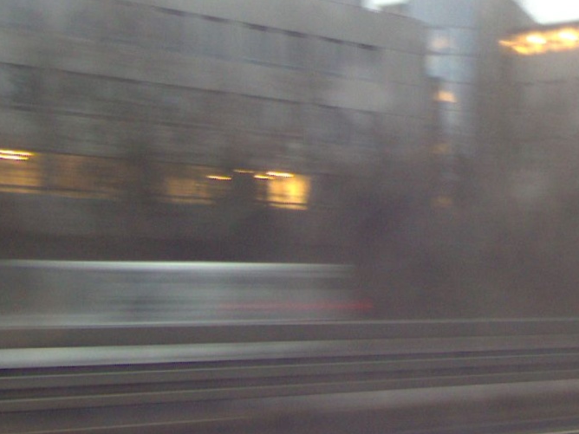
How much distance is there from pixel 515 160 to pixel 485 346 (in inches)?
958

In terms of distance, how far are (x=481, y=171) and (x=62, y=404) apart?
27738 mm

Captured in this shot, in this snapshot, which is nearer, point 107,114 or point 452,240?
point 107,114

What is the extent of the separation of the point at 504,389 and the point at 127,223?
60.4 ft

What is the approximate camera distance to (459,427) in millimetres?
9050

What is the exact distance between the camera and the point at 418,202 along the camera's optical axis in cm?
3193

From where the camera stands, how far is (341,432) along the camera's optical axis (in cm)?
886

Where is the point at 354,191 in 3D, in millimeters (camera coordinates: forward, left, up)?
(32901, -2553, 916)

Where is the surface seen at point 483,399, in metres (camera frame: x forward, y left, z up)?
(10.59, -2.48, -2.24)

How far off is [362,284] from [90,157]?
14982 mm

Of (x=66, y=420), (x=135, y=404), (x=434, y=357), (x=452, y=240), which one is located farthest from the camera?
(x=452, y=240)

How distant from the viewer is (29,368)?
28.3 ft

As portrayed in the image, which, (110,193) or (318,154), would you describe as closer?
(110,193)

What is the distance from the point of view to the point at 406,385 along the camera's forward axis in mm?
9812

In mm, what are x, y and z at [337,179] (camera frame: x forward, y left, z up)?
(32255, -1882, 1328)

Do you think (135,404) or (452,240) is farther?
(452,240)

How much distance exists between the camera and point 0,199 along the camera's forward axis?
1091 inches

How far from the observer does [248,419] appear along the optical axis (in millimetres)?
9254

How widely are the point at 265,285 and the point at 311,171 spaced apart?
22730mm

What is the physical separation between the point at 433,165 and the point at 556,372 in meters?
20.5

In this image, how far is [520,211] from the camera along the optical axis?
3778 centimetres

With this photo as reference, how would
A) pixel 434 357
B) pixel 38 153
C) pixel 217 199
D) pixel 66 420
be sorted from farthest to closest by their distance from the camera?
pixel 217 199 > pixel 38 153 > pixel 434 357 > pixel 66 420

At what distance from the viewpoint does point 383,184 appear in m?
30.5
